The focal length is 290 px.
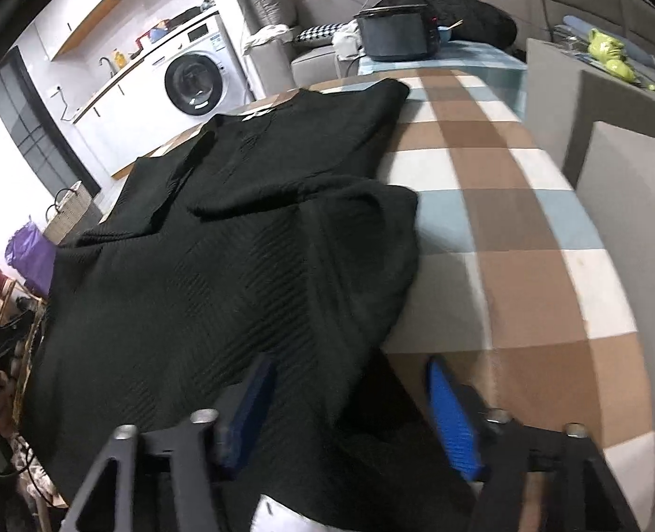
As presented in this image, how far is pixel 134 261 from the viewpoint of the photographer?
9.98 inches

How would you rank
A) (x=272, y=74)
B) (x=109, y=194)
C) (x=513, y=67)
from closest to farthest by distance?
(x=513, y=67) < (x=272, y=74) < (x=109, y=194)

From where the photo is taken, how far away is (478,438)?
6.0cm

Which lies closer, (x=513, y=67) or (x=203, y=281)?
(x=203, y=281)

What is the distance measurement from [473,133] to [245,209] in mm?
232

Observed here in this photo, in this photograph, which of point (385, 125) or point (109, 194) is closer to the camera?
point (385, 125)

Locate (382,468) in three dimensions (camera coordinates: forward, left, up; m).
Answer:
(0.108, -0.024, -0.091)

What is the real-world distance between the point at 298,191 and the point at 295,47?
194.7 centimetres

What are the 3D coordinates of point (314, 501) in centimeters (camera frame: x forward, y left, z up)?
(9.8, 0.8, -10.3)

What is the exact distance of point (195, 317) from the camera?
0.183 metres

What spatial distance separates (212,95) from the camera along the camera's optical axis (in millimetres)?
1903

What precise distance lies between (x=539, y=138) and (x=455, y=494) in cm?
81.6

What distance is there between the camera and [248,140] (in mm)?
352

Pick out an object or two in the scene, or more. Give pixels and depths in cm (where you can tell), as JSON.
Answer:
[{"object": "green teapot", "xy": [609, 51]}, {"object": "grey box", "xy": [618, 119]}, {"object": "black microwave", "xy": [397, 35]}, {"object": "checked table", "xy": [501, 227], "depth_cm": 16.9}]

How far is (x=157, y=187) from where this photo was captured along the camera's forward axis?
34.6cm

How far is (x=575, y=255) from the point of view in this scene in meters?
0.141

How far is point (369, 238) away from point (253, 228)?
0.097m

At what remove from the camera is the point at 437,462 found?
0.105 m
